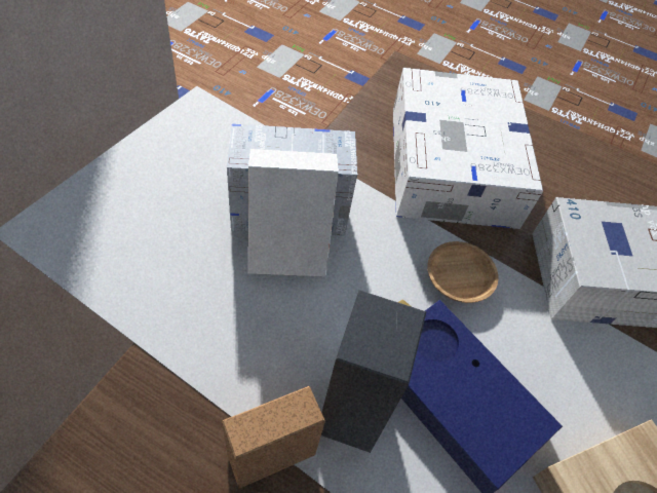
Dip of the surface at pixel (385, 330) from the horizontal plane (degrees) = 0
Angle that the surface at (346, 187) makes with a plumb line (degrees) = 0
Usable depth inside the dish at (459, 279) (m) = 0.008
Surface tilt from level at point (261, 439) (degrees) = 1
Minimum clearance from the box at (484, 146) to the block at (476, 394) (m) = 0.084
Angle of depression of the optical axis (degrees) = 54
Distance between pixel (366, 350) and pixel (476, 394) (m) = 0.122
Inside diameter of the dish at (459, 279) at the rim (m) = 0.047
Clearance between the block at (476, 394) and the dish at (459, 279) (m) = 0.012
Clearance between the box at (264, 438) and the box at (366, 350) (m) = 0.005
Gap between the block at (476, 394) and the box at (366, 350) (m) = 0.006
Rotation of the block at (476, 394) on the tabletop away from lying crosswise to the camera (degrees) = 52
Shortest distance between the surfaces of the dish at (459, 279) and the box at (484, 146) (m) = 0.026
